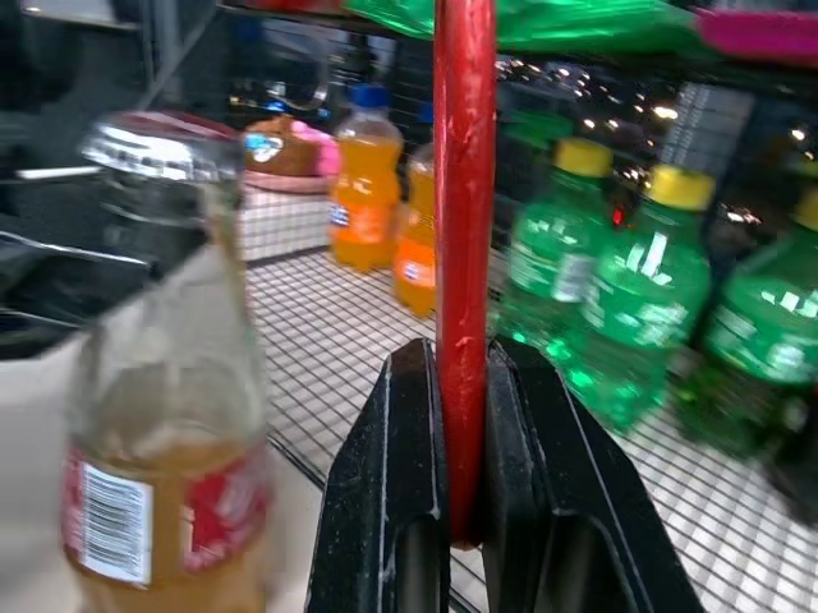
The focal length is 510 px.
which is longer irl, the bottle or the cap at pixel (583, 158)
bottle

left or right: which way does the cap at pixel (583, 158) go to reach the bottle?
left

